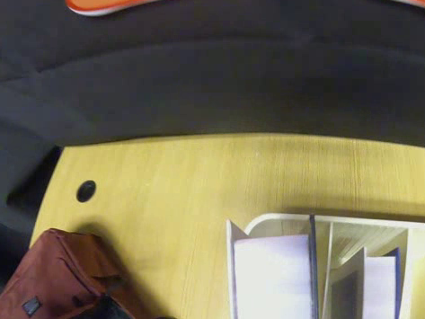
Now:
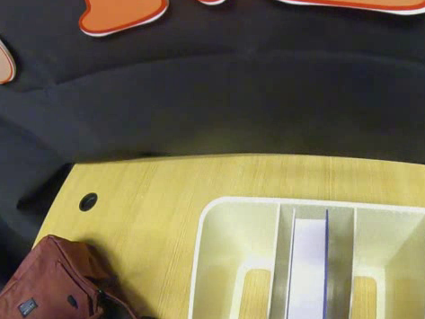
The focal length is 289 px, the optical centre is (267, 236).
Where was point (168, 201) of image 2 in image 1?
[181, 190]
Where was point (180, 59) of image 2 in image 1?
[208, 41]
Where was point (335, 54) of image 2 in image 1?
[408, 56]
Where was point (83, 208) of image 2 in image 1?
[80, 197]
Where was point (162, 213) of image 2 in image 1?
[175, 204]
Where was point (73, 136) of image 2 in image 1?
[63, 122]
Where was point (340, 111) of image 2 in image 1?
[388, 108]
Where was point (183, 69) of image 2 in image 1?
[211, 52]
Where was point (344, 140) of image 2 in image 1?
[380, 131]
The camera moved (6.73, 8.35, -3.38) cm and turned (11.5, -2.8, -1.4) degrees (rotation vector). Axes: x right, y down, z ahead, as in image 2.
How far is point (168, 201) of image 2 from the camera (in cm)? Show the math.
In image 1: (181, 190)
Lens distortion: too large to triangulate
Depth by eye ≈ 55.0 cm
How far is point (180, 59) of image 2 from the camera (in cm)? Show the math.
In image 1: (208, 41)
Lens distortion: too large to triangulate
Depth by eye ≈ 27.8 cm
